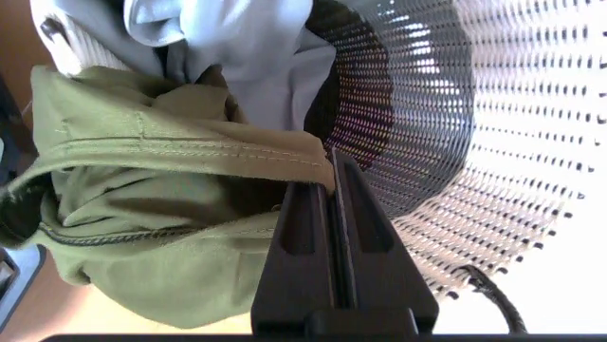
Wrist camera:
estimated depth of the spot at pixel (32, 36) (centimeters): 42.8
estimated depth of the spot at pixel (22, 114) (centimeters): 44.3
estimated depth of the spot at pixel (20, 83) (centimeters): 43.7
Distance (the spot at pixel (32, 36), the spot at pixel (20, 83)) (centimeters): 6.8
